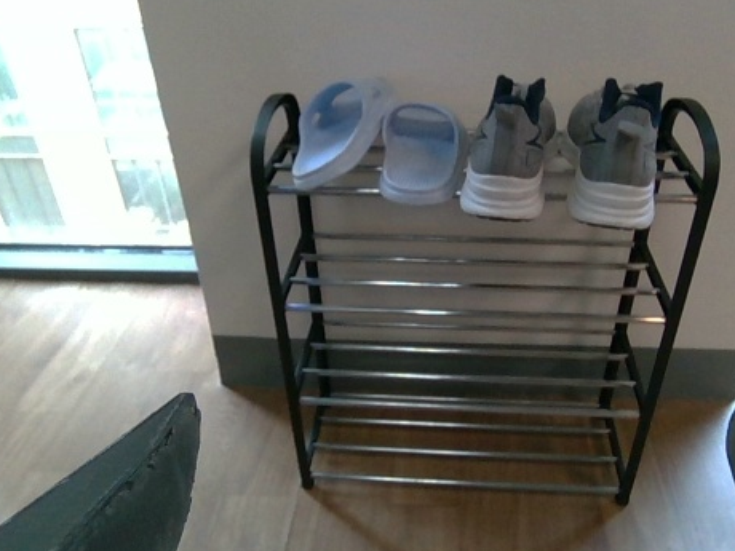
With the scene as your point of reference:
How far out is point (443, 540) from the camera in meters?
0.885

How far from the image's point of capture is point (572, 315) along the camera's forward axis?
999 mm

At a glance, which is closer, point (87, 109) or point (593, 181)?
point (593, 181)

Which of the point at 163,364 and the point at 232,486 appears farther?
the point at 163,364

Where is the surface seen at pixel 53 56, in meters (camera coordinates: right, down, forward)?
(-0.658, -0.461, 1.377)

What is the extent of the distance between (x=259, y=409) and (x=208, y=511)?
0.694 ft

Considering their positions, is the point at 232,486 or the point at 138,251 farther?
the point at 138,251

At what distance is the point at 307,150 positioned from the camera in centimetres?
67.9

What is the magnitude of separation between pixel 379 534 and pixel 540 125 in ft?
1.985

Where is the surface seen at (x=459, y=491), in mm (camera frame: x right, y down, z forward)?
(138, 324, 946)

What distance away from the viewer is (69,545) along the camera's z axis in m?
0.070

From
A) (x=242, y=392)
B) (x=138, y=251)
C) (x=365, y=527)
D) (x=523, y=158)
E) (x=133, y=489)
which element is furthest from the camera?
(x=138, y=251)

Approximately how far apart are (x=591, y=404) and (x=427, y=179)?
1.834ft

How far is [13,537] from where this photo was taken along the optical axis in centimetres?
7.2

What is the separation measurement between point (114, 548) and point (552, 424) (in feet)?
3.378

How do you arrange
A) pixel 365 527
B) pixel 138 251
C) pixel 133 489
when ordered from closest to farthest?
pixel 133 489 < pixel 365 527 < pixel 138 251

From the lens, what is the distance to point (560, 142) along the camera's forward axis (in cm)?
72.5

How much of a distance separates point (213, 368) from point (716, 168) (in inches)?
36.70

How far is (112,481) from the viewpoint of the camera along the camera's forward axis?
0.080 meters

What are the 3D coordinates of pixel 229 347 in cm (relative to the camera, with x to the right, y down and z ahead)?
(-23.9, 12.5, 112.9)

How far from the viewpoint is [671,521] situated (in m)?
0.890

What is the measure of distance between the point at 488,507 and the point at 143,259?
1011 millimetres

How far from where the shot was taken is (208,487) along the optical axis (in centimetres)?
98.3
